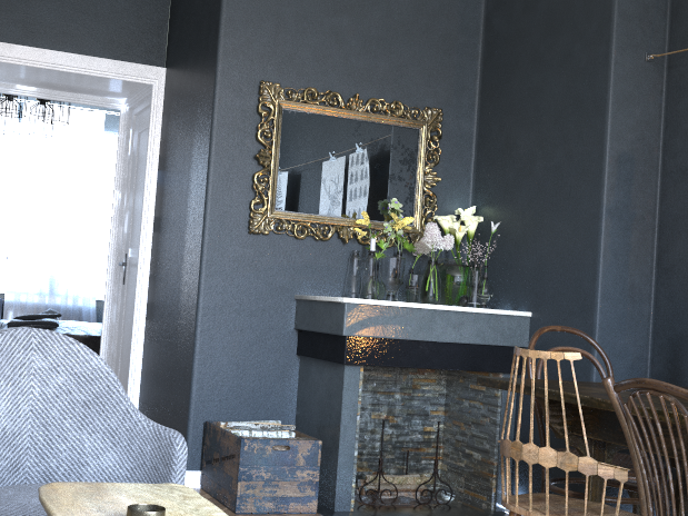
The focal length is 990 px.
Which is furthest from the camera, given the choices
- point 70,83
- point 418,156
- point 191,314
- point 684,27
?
point 70,83

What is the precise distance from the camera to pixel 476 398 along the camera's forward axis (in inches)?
198

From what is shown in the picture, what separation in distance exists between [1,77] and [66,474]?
4.24 m

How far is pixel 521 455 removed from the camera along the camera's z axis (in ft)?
9.72

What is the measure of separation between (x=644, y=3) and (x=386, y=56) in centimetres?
133

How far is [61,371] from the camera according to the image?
103 inches

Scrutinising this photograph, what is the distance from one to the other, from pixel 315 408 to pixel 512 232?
4.39ft

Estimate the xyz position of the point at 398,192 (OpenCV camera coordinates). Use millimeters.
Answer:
(285, -344, 5231)

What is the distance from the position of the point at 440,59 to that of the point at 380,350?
1748mm

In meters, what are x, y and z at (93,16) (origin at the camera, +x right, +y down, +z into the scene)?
(-1.47, -1.43, 5.72)

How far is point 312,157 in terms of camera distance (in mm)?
5030

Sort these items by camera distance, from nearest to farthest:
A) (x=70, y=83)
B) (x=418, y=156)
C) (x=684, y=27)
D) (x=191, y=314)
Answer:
(x=684, y=27), (x=191, y=314), (x=418, y=156), (x=70, y=83)

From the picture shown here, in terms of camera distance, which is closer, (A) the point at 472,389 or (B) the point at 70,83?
(A) the point at 472,389

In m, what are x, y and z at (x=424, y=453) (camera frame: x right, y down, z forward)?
(0.42, 1.03, 5.24)

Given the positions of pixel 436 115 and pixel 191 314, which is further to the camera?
pixel 436 115

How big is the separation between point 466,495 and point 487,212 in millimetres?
1465

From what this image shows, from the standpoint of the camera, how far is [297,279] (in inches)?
197

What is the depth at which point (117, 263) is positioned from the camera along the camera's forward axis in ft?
21.8

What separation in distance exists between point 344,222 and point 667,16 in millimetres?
1805

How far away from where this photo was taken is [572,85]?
4706 mm

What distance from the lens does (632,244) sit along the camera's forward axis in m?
4.49

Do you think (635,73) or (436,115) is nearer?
(635,73)

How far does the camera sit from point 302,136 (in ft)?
16.4
